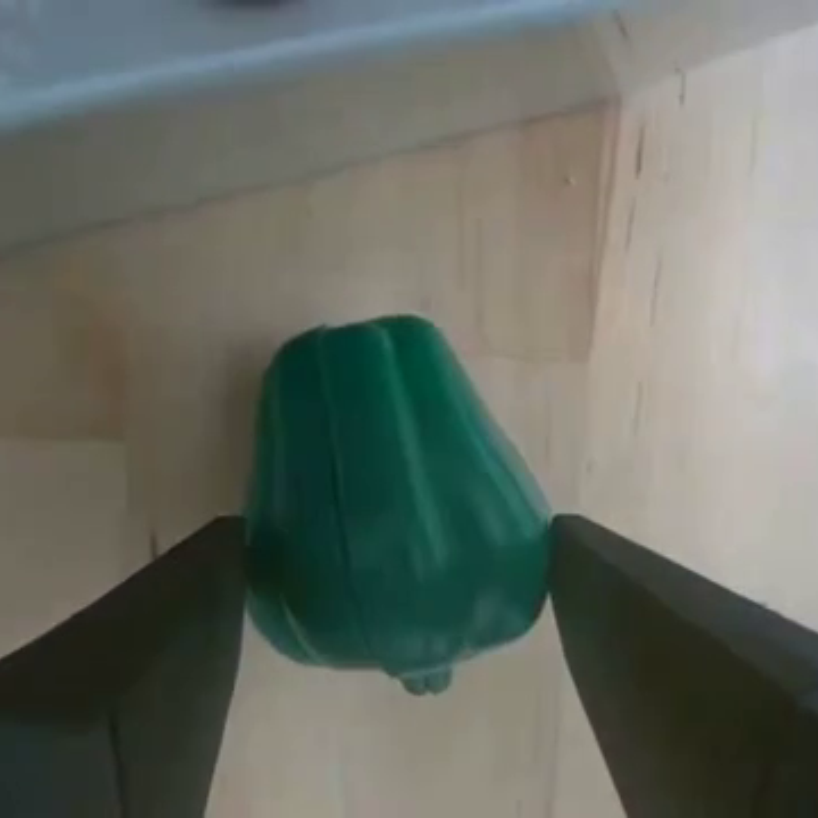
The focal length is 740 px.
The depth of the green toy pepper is 98 mm.
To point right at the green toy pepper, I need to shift 3 mm to the left and 11 mm up.
